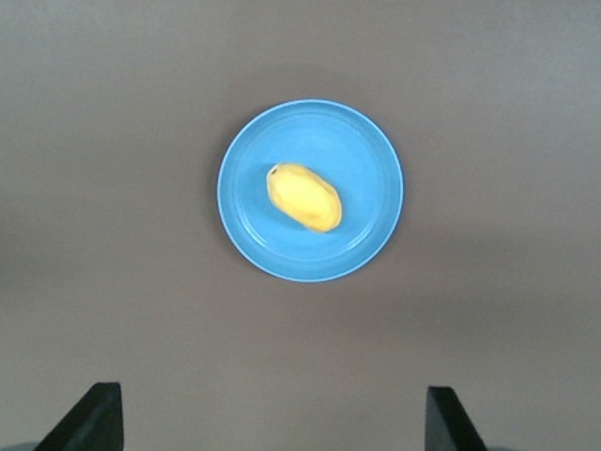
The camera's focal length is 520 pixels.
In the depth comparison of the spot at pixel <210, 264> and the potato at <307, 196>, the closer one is the potato at <307, 196>.
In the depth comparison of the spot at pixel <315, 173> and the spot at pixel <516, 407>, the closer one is the spot at pixel <315, 173>.
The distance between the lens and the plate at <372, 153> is 55.5 centimetres.
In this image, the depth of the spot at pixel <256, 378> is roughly 62.9 centimetres.
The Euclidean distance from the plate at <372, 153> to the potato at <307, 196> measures 9.5 centimetres.
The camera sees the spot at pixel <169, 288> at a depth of 59.8 centimetres.
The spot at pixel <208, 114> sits 55.2 centimetres from the camera.
